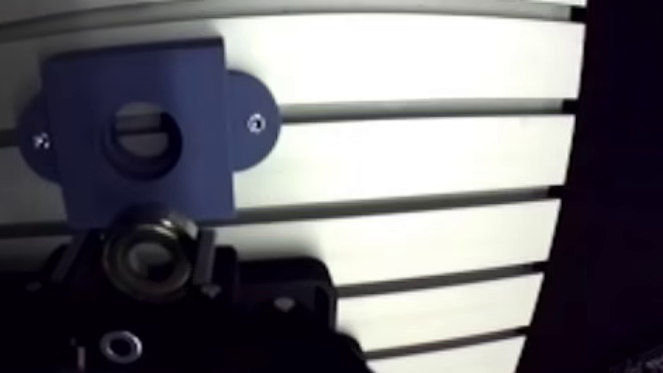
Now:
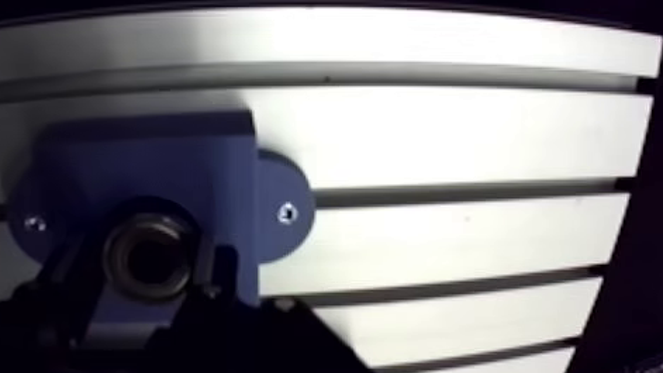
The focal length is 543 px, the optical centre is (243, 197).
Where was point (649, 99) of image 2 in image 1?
[582, 26]
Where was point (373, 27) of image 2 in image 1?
out of view
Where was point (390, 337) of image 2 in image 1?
[359, 253]
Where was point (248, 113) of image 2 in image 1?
[219, 39]
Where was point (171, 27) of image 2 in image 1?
out of view
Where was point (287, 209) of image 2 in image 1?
[256, 119]
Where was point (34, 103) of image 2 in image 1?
[42, 38]
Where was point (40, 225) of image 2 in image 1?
[46, 144]
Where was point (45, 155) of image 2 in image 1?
[51, 71]
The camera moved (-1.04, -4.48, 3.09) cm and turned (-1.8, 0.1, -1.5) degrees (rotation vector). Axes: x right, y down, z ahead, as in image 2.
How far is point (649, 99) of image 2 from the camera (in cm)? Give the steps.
Same point in image 1: (582, 26)
Lens distortion: too large to triangulate
Depth by eye ≈ 19.4 cm
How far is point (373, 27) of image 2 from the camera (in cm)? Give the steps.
Same point in image 1: out of view, so can't triangulate
Depth by eye ≈ 18.0 cm
